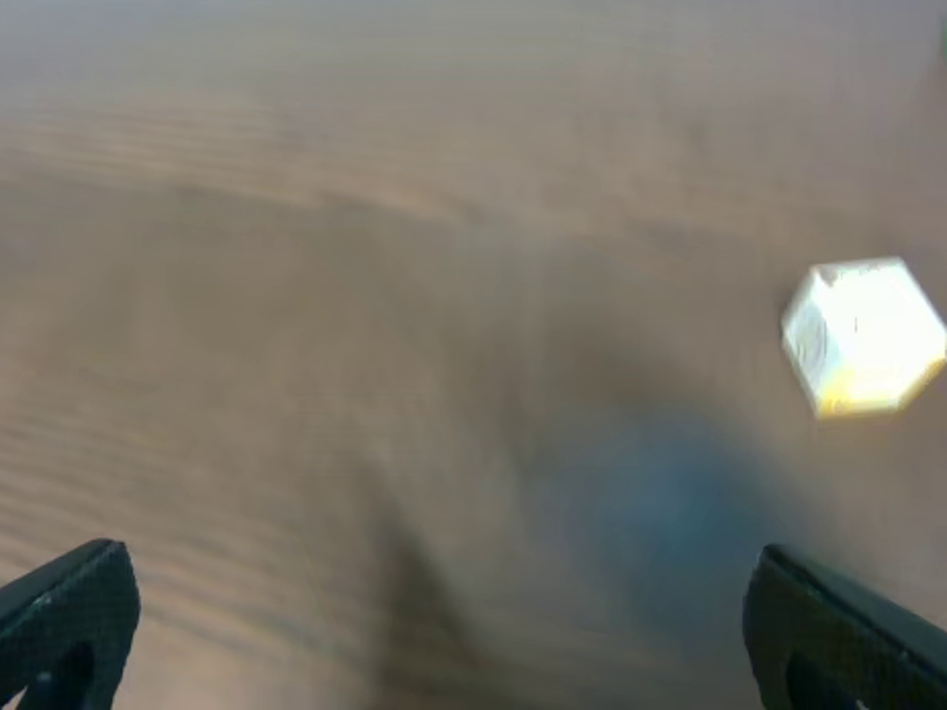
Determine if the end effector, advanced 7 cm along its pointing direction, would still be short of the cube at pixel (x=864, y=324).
yes

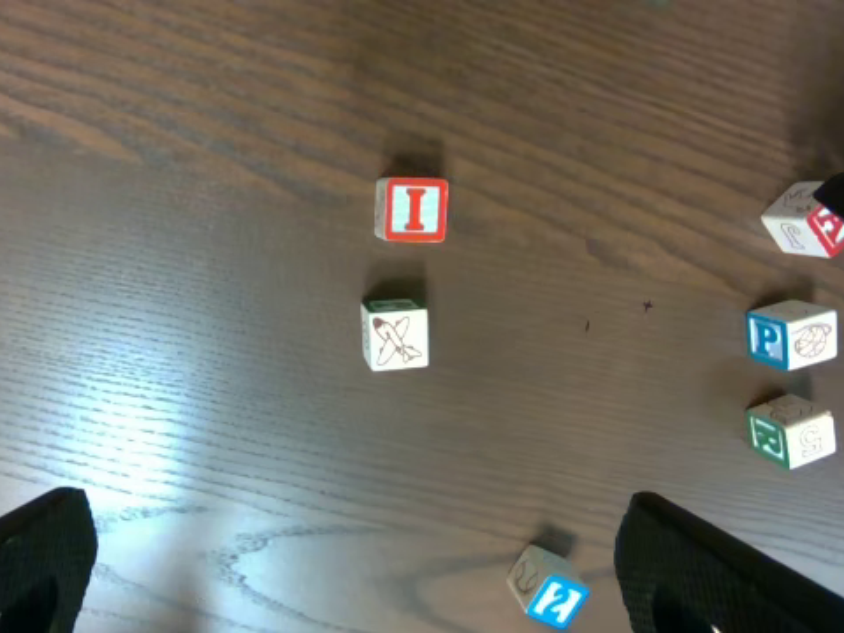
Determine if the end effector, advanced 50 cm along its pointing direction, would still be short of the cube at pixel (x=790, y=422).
no

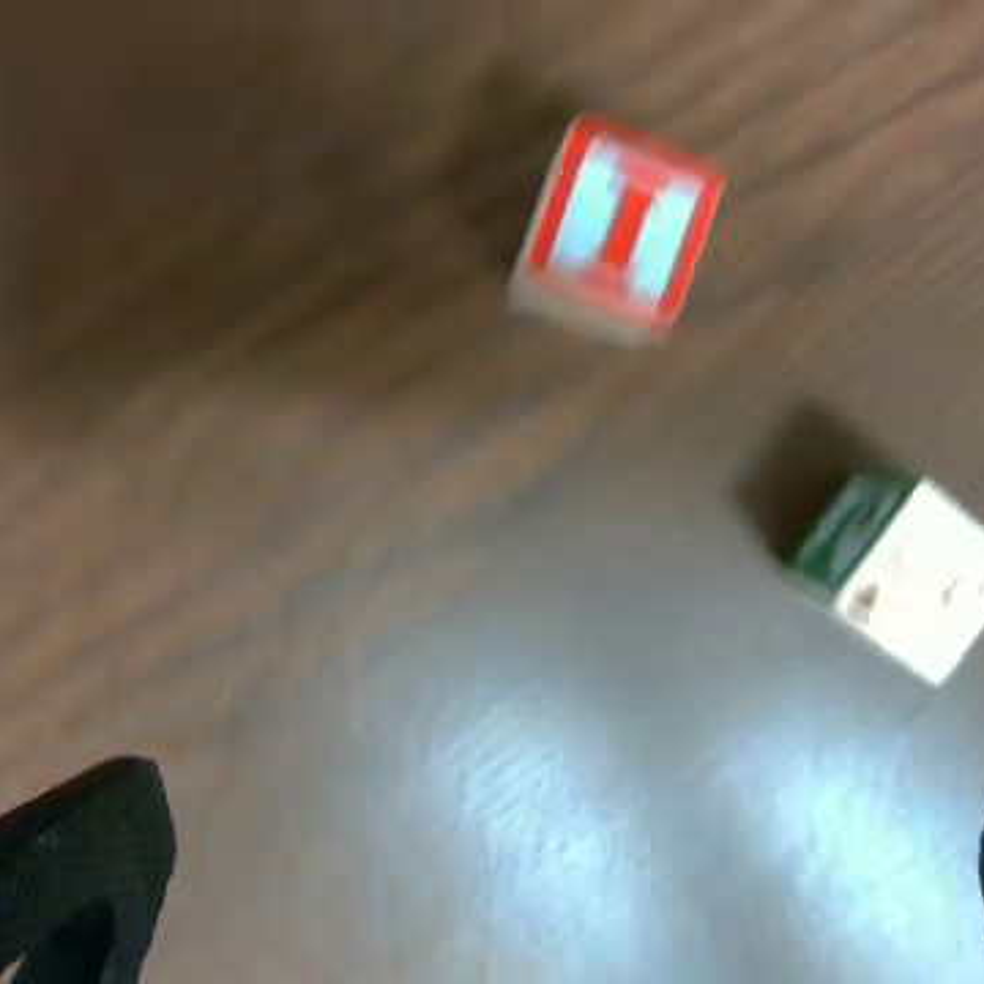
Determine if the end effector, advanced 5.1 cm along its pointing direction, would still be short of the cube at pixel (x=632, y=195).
yes

